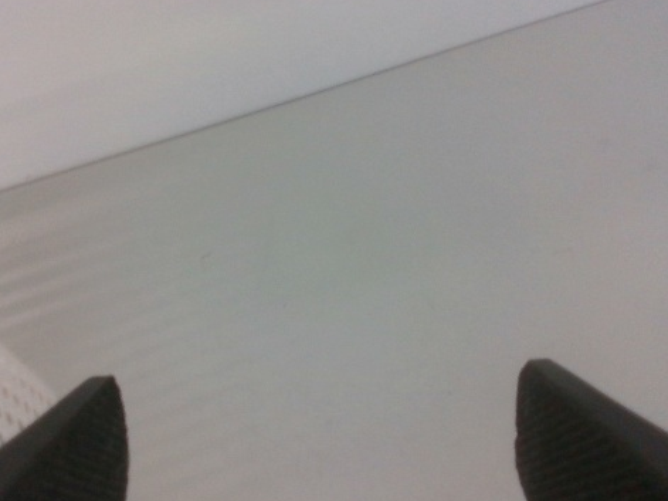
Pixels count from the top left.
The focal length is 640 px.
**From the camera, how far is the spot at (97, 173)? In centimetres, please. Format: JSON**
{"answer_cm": 55}

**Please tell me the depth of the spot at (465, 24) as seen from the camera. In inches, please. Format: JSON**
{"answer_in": 22}

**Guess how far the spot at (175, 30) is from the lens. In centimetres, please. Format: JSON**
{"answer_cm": 46}

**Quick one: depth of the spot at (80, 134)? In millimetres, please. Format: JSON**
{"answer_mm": 514}

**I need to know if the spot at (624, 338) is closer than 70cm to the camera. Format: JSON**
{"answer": true}

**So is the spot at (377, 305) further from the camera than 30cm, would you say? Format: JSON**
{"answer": true}

